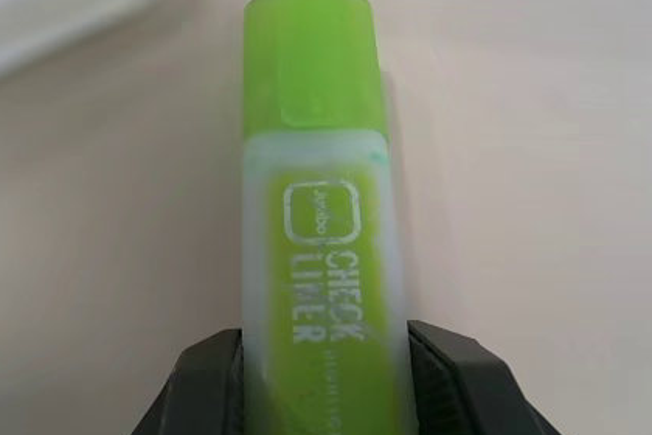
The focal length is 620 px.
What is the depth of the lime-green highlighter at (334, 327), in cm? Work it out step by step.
True span ≈ 2.2 cm
Opposite edges: (244, 327), (405, 327)
Span in pixels = 405 − 244 = 161 px
Depth = focal length × true span / span in pixels = 620 × 2.2 / 161 = 8.5 cm
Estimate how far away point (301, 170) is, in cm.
9.3
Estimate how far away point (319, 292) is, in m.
0.086
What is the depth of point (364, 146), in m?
0.094
